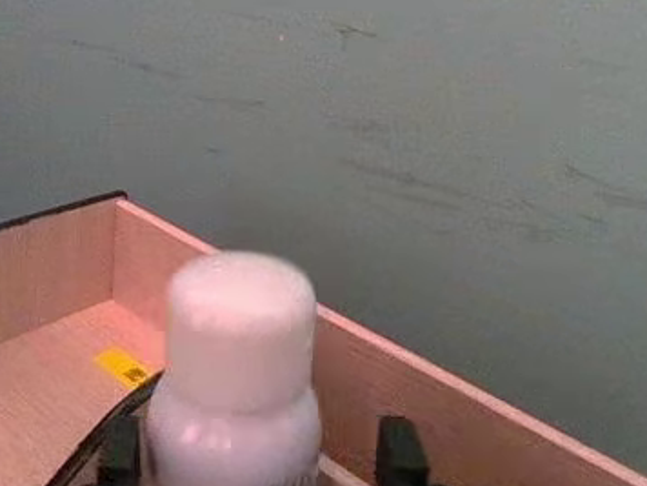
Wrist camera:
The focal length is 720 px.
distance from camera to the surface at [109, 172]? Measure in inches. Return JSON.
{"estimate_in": 16.8}
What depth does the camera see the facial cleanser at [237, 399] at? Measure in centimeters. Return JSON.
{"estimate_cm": 16.4}
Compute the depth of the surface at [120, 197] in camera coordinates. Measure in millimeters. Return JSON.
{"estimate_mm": 326}
